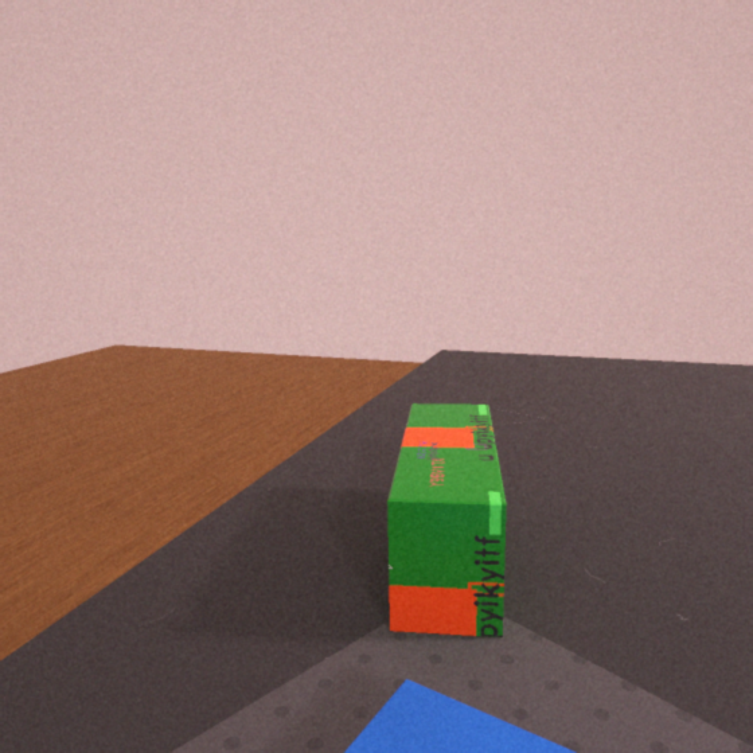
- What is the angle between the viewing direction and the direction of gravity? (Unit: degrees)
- 76°.
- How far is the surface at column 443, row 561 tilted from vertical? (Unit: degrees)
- 0°.
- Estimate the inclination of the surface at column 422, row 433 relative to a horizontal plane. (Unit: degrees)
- 0°.
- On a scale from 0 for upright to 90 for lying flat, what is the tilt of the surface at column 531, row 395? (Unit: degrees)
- 90°.
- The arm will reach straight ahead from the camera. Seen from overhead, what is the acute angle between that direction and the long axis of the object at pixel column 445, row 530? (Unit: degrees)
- 7°.
